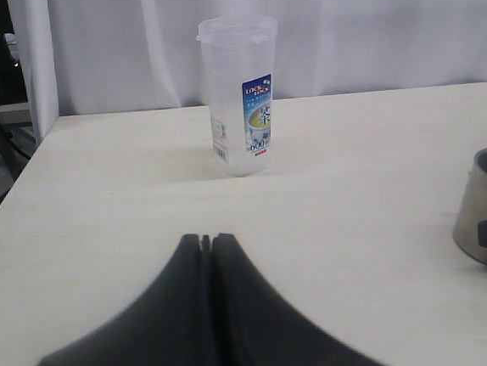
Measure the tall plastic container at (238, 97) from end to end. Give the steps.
Real span ≈ 17.9 cm
Endpoints: (237, 17), (237, 176)
Span in the image = 176 − 17 = 159 px
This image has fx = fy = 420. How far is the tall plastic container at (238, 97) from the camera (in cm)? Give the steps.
Distance = focal length × real span ÷ span in the image = 420 × 17.9 ÷ 159 = 47.3 cm
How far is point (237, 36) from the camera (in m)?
0.408
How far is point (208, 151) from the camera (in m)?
0.555
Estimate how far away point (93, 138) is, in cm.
61.4
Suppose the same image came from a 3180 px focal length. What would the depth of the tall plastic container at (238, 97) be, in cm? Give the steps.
Distance = focal length × real span ÷ span in the image = 3180 × 17.9 ÷ 159 = 358.0 cm
